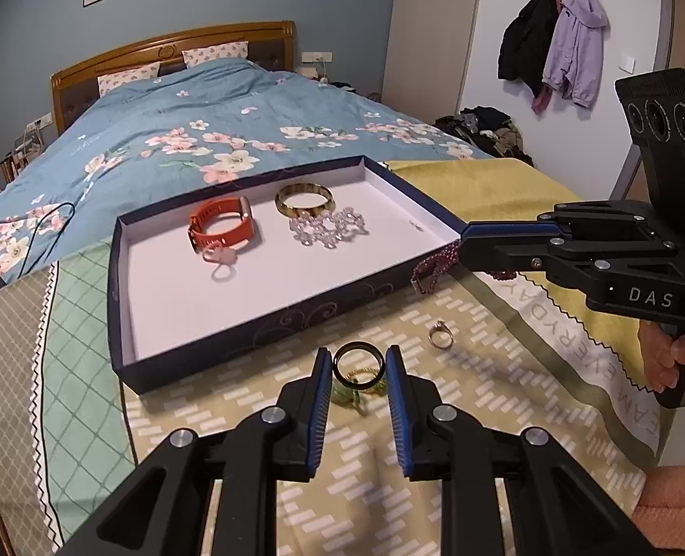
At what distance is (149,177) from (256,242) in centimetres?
36.6

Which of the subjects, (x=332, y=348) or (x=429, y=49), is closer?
(x=332, y=348)

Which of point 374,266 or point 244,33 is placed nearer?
point 374,266

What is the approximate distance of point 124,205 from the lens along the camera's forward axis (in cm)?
40.8

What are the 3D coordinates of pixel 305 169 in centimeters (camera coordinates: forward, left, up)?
(33.7, 4.4, 12.5)

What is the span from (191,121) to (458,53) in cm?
180.1

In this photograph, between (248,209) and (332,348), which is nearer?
(332,348)

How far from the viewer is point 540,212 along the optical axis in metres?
0.367

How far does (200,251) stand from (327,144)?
0.555 meters

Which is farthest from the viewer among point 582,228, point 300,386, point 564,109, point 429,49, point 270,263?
point 429,49

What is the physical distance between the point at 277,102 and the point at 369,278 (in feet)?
3.723

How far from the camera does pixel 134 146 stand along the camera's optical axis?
57.8 cm

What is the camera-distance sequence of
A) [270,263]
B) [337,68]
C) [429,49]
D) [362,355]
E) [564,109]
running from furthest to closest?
[337,68]
[429,49]
[564,109]
[270,263]
[362,355]

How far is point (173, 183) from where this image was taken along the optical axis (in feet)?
1.498

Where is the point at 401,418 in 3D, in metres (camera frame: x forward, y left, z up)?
(0.080, -0.016, -0.040)

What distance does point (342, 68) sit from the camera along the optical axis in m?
2.120

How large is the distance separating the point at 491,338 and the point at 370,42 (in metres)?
2.736

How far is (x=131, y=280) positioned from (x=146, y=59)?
211.2 cm

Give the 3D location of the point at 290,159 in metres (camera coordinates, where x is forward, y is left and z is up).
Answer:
(0.590, 0.108, 0.243)

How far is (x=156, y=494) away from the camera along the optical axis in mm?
48

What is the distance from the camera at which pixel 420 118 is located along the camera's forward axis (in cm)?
212.7

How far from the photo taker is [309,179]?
34.4 centimetres

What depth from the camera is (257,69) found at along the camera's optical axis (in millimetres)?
1509
